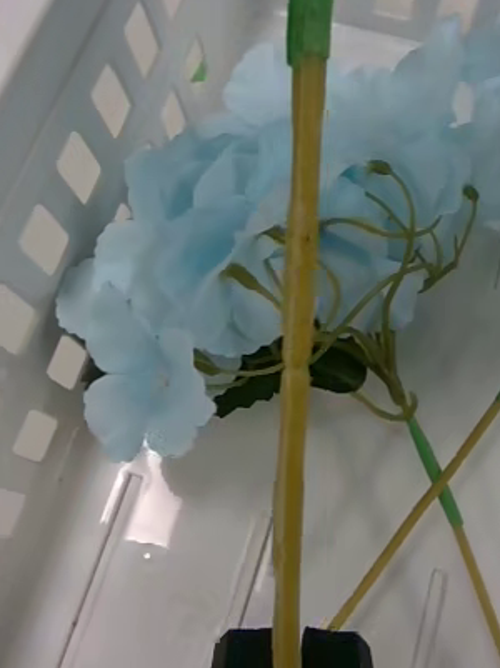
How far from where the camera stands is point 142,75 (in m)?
0.212

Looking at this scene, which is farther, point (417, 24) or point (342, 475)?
point (417, 24)

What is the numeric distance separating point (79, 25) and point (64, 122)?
2.6cm

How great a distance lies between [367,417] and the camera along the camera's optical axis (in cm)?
22.8

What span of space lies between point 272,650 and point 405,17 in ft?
0.851

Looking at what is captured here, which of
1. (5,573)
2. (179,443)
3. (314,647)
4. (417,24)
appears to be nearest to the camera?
(314,647)

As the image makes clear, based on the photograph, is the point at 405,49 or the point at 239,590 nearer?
the point at 239,590

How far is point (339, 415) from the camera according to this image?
0.752ft

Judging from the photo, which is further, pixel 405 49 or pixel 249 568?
pixel 405 49

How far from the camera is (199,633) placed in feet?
0.693

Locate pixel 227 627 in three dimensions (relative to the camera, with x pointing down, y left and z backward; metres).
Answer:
(0.094, 0.007, -0.211)

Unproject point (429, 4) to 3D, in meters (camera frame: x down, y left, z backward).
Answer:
(-0.136, -0.073, -0.260)

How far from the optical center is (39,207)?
181 millimetres

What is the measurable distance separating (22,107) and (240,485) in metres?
0.135

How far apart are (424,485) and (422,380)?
37 millimetres

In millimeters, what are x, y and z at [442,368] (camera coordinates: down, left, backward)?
(13, -69, -231)

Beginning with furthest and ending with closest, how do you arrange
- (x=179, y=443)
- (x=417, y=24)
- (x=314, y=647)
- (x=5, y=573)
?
1. (x=417, y=24)
2. (x=5, y=573)
3. (x=179, y=443)
4. (x=314, y=647)

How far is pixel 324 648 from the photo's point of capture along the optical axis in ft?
0.311

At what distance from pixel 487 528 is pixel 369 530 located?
39 mm

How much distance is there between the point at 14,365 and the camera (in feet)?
0.623

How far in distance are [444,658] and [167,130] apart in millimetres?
202

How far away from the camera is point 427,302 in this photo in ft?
0.785

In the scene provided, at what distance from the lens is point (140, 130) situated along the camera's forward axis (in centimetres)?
22.0
